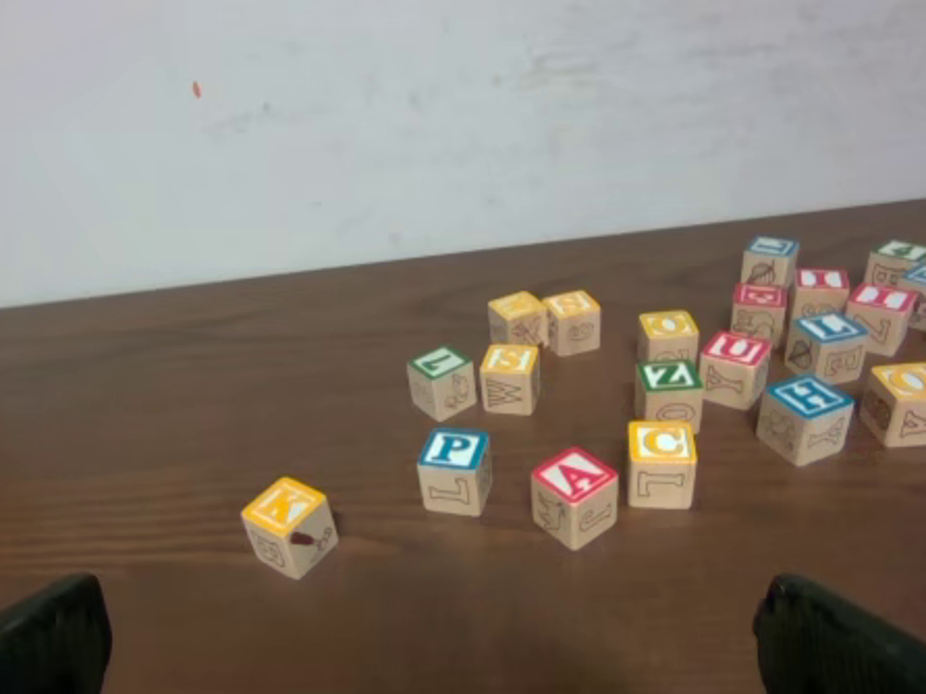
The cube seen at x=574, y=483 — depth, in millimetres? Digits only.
303
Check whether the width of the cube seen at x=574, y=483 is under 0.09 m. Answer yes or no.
Yes.
